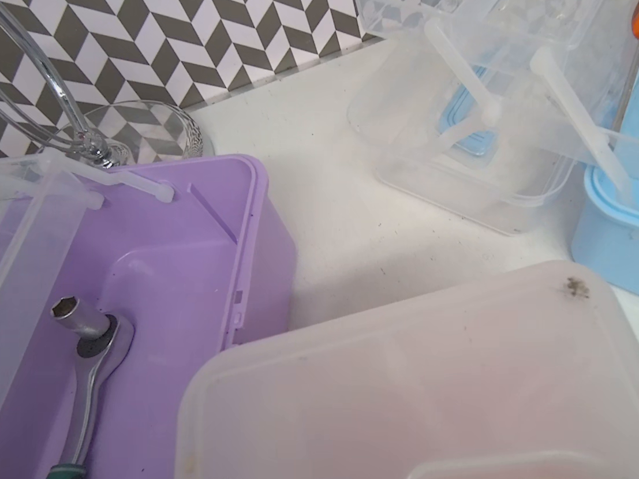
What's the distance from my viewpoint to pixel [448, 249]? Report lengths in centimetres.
I'd estimate 27.3 centimetres.
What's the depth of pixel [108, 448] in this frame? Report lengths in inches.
It's about 10.5 inches away.
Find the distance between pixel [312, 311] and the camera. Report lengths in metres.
Approximately 0.277 metres.
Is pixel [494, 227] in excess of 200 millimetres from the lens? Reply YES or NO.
YES
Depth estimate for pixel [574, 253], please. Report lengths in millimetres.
Somewhere near 231 millimetres.
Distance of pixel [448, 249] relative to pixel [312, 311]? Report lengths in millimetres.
It's about 107 millimetres.
